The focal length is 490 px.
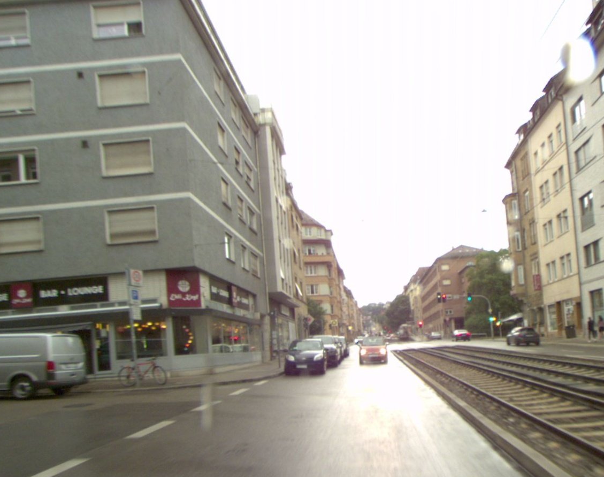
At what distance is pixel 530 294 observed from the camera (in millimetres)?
46450

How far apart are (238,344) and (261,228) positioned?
9945 millimetres

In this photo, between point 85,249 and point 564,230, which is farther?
point 564,230

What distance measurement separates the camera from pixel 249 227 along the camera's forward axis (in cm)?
2958

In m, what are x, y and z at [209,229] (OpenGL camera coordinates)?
(-3.82, 0.25, -22.45)

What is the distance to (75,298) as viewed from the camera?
68.0 ft

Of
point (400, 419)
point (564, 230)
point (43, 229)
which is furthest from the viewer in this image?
point (564, 230)

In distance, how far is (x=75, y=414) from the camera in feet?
39.0

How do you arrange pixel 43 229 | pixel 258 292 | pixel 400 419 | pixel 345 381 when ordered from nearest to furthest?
pixel 400 419 → pixel 345 381 → pixel 43 229 → pixel 258 292

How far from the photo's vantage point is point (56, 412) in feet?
40.7

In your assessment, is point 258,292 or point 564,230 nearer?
point 258,292

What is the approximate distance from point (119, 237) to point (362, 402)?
13.3m

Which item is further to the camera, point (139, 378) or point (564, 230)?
point (564, 230)

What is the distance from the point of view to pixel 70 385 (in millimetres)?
15340

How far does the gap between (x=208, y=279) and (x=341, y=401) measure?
11618mm

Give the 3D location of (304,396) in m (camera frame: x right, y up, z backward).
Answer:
(0.12, -4.27, -12.78)

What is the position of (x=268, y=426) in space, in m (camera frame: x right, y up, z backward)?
(-0.60, -3.56, -8.92)

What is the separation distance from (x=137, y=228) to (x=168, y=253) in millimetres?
1675

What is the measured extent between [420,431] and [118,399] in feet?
34.1

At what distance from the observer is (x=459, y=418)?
8266 millimetres

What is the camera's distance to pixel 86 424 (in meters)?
10.3

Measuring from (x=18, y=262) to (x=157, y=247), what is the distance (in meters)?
5.53

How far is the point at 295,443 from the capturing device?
24.2ft
